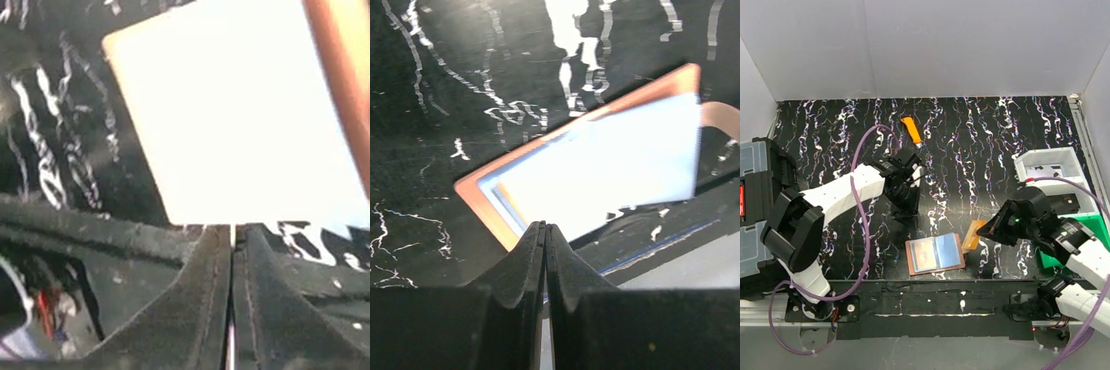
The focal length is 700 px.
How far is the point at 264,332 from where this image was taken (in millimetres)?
88

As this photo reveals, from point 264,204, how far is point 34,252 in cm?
29.1

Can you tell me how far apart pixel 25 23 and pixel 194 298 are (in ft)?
1.115

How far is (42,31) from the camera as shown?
40.0 centimetres

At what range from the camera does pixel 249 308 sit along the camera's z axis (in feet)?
0.322

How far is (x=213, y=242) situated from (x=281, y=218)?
172mm

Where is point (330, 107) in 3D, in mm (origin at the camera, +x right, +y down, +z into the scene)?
(52, -27, 243)

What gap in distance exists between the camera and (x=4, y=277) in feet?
1.820

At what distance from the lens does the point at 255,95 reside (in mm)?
278

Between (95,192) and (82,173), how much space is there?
0.047ft

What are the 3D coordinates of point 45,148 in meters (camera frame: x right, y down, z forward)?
(-0.089, -0.024, 0.460)

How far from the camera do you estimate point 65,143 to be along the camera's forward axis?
43.8 centimetres

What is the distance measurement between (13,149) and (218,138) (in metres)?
0.227

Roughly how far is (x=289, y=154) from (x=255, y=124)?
0.021 meters

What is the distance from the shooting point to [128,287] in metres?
0.468

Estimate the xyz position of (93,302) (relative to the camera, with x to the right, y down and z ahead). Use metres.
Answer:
(-0.065, 0.084, 0.513)

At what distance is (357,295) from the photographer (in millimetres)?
310

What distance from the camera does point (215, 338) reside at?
8.7cm
